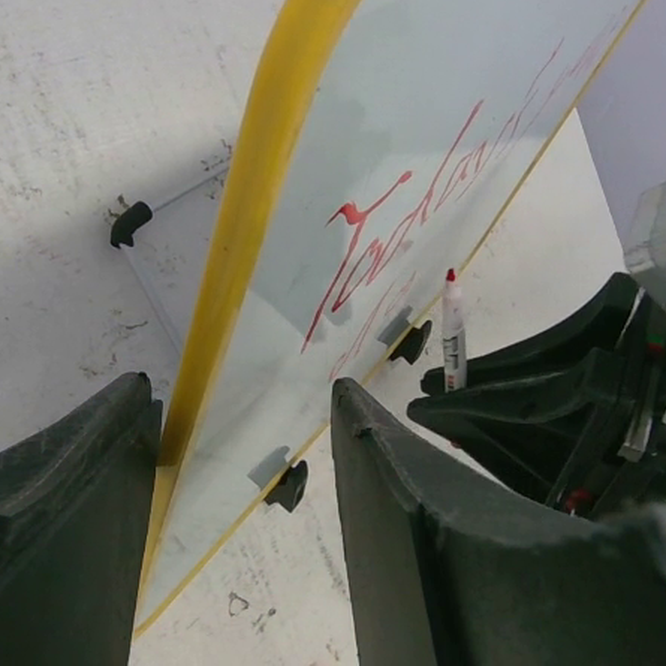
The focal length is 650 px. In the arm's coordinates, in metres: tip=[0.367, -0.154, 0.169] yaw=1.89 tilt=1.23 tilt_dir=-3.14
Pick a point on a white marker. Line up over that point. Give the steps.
White marker: at (454, 321)
Where the gripper would land: (240, 388)
Error right in the picture ≈ 0.164 m
Error up in the picture ≈ 0.048 m
Picture right, in the arm's axes = (cos(yaw), sin(yaw)) = (cos(1.89), sin(1.89)) = (-0.314, 0.949)
Picture up, in the arm's axes = (-sin(yaw), cos(yaw)) = (-0.949, -0.314)
Move = error right × picture right + error up × picture up = 0.164 × (-0.314, 0.949) + 0.048 × (-0.949, -0.314) = (-0.097, 0.141) m
New position = tip + move = (0.367, -0.154) + (-0.097, 0.141) = (0.270, -0.013) m
Length of the move = √((-0.097)² + 0.141²) = 0.171 m
Lined up before the move (within 0.02 m)? 0.171 ≥ 0.02, so no
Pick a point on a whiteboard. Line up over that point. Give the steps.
Whiteboard: at (379, 141)
Where the gripper would land: (240, 388)
Error right in the picture ≈ -0.009 m, ignoring height (the point only appears right of the landing spot because of the viewpoint)
Error up in the picture ≈ 0.039 m
Picture right, in the arm's axes = (cos(yaw), sin(yaw)) = (cos(1.89), sin(1.89)) = (-0.314, 0.949)
Picture up, in the arm's axes = (-sin(yaw), cos(yaw)) = (-0.949, -0.314)
Move = error right × picture right + error up × picture up = -0.009 × (-0.314, 0.949) + 0.039 × (-0.949, -0.314) = (-0.034, -0.021) m
New position = tip + move = (0.367, -0.154) + (-0.034, -0.021) = (0.333, -0.175) m
Length of the move = √((-0.034)² + (-0.021)²) = 0.040 m
Lined up before the move (within 0.02 m)? 0.040 ≥ 0.02, so no
